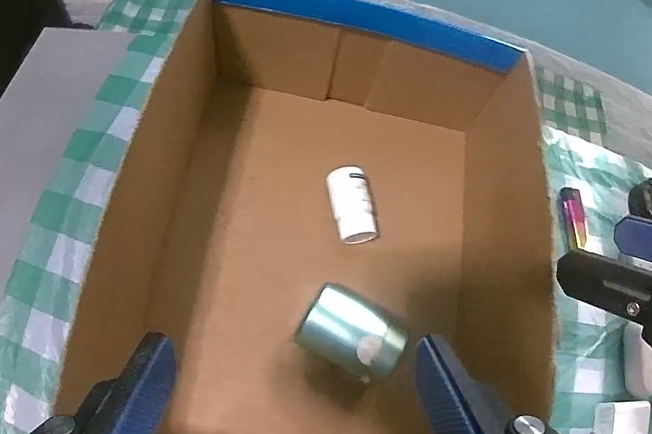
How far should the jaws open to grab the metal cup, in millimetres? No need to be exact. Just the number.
43
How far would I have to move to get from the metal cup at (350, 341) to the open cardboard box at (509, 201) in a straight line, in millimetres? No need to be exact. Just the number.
132
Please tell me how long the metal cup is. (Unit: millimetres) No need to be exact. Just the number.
62
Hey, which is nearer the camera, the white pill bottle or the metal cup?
metal cup
